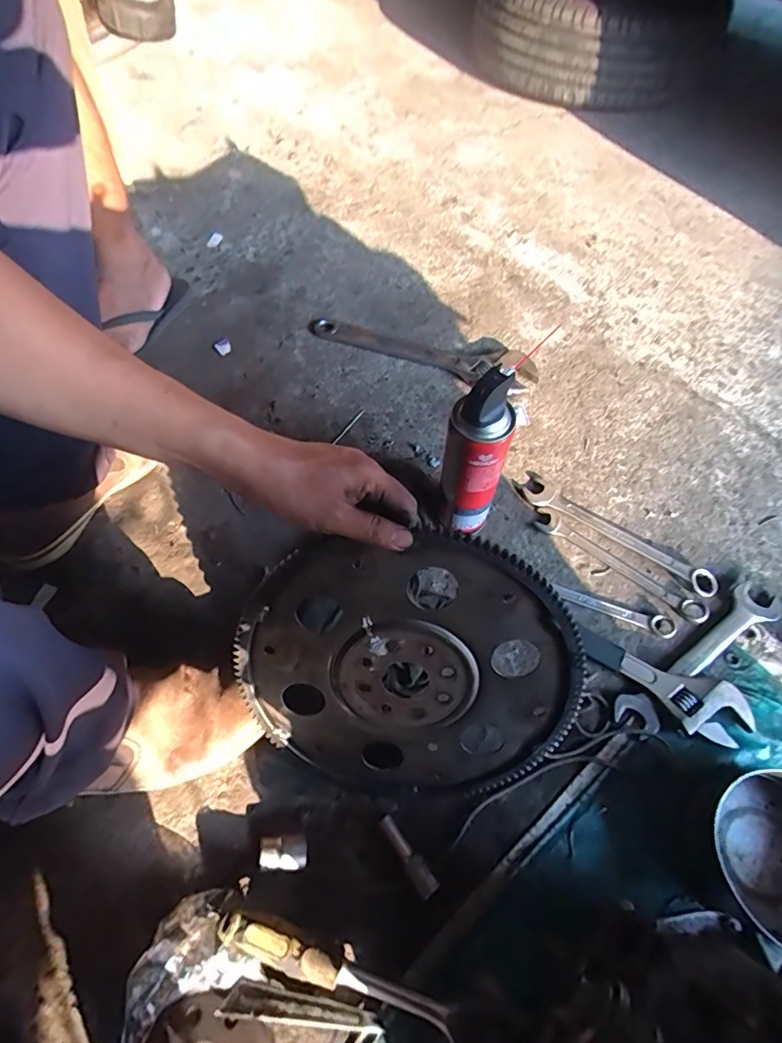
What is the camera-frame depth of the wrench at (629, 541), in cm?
62.0
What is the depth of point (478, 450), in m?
0.48
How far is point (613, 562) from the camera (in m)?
0.60
